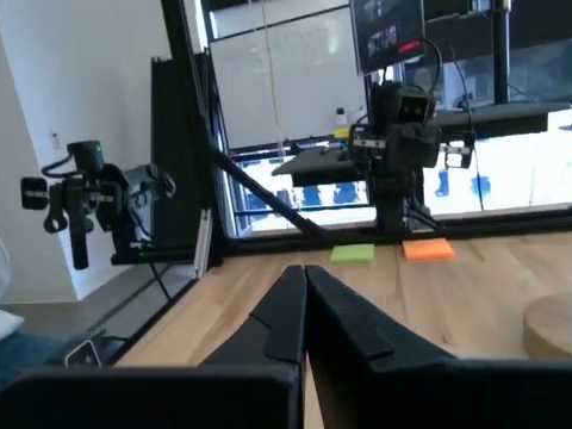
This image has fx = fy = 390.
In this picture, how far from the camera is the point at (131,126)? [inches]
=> Around 129.7 inches.
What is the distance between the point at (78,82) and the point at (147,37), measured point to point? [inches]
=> It's about 27.6 inches.
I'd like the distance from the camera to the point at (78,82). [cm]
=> 281.5 centimetres or so.
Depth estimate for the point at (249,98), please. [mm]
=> 3047 millimetres or so.
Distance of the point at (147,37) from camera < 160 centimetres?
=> nope
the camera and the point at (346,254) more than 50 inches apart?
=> nope
